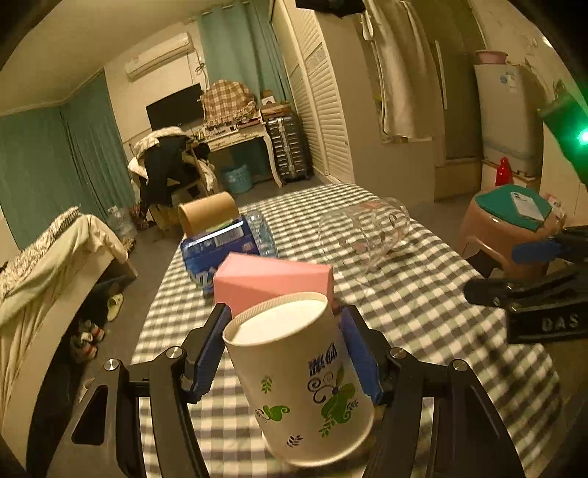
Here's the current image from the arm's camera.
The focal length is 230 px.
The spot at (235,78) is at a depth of 195.8 cm.
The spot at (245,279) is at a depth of 17.7 cm.
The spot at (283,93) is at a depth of 210.8 cm.
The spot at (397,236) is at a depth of 22.3 cm.
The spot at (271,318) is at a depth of 9.9 cm.
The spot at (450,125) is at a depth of 105.7 cm.
